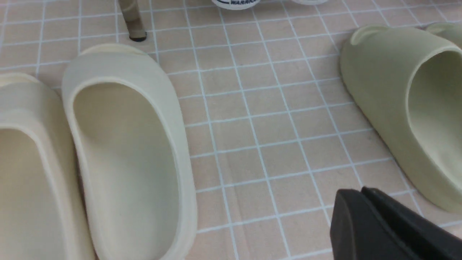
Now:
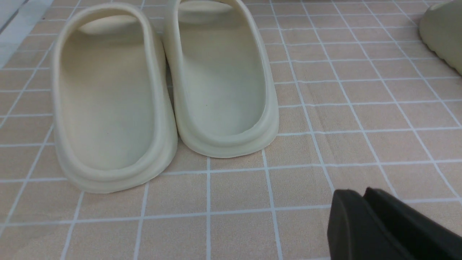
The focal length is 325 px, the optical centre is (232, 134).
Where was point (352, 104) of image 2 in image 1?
[269, 179]
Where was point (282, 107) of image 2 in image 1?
[201, 191]
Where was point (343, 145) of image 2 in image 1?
[259, 238]
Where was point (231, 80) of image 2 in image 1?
[145, 174]
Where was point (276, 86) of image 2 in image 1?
[196, 161]
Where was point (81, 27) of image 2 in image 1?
out of view
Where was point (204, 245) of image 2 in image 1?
out of view
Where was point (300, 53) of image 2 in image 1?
[220, 109]
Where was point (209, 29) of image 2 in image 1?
[116, 103]
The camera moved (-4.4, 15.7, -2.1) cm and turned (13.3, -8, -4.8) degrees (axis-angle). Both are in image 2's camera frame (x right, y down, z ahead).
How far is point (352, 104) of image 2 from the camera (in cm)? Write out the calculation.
Same point in image 1: (269, 179)
Lens distortion: small
With the camera's turn undone = (269, 179) rotated by (-13.3, 8, 4.8) degrees = (312, 268)
Parallax in y = 268 - 104 = 164 px
Pixels from centre = 268 - 134 = 134 px
Depth = (focal length * move down - pixels from centre * move ahead) / parallax = (325 * 15.7 - 134 * (-2.1)) / 164 = (5102.5 - (-281.4)) / 164 = 5383.9 / 164 = 32.8 cm
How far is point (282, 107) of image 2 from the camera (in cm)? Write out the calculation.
Same point in image 1: (201, 191)
Lens distortion: small
With the camera's turn undone = (201, 191) rotated by (-13.3, 8, 4.8) degrees = (238, 272)
Parallax in y = 272 - 107 = 165 px
Pixels from centre = 272 - 134 = 138 px
Depth = (focal length * move down - pixels from centre * move ahead) / parallax = (325 * 15.7 - 138 * (-2.1)) / 165 = (5102.5 - (-289.8)) / 165 = 5392.3 / 165 = 32.7 cm
